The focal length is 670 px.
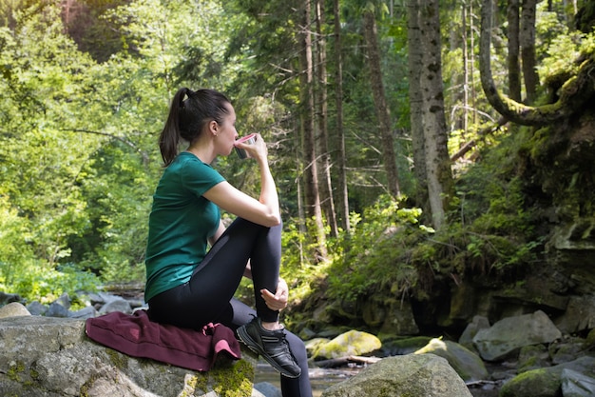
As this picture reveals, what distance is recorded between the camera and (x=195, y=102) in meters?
3.30

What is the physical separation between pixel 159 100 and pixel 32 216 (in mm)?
7187

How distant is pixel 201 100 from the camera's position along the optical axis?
3289mm

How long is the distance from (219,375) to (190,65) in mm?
14840

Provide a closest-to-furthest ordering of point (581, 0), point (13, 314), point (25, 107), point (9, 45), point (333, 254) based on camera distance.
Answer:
point (13, 314) < point (25, 107) < point (581, 0) < point (333, 254) < point (9, 45)

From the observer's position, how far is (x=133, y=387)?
3.01 m

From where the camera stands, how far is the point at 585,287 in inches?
360

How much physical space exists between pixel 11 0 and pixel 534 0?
8.62 meters

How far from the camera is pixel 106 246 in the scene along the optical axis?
3083 centimetres

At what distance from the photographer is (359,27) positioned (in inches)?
895

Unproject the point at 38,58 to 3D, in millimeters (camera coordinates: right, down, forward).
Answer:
(-10425, -5624, 26906)

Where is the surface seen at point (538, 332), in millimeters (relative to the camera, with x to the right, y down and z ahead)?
(3190, 1775, 8852)

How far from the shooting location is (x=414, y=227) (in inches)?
484

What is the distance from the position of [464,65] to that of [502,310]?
28.4 ft

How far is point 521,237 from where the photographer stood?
33.9ft

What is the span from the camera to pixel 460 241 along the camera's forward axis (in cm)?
1060

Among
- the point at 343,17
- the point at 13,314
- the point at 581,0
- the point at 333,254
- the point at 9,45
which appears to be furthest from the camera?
the point at 9,45

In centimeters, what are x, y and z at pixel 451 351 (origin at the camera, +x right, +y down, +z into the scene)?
(182, 182, 794)

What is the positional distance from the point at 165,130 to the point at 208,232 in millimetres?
556

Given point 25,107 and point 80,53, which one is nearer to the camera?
point 25,107

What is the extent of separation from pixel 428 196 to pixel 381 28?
1600 cm

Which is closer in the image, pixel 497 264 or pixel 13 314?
pixel 13 314

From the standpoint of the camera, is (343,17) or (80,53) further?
(80,53)
